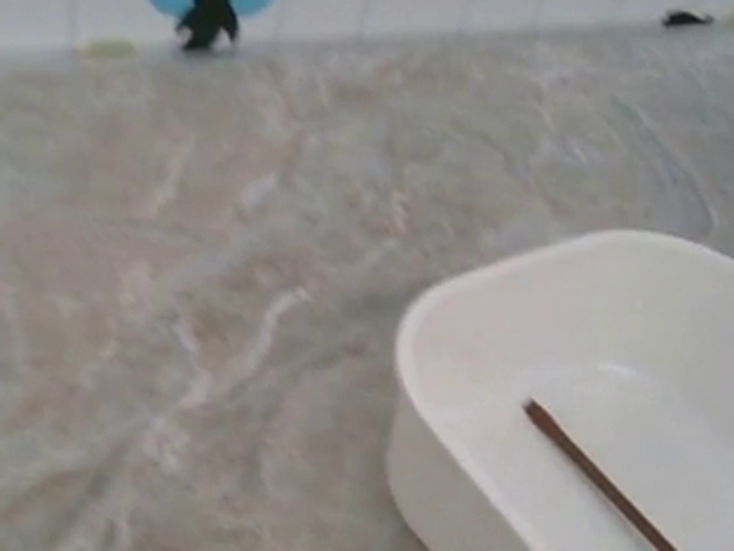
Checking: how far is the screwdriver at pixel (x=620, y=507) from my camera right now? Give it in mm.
334 mm
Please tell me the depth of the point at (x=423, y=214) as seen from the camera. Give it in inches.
18.2 in
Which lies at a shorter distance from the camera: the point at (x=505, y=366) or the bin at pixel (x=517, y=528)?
The bin at pixel (x=517, y=528)
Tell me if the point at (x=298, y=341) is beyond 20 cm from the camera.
Yes
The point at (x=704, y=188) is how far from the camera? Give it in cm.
53.4 cm
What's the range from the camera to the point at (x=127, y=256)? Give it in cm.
39.3 cm
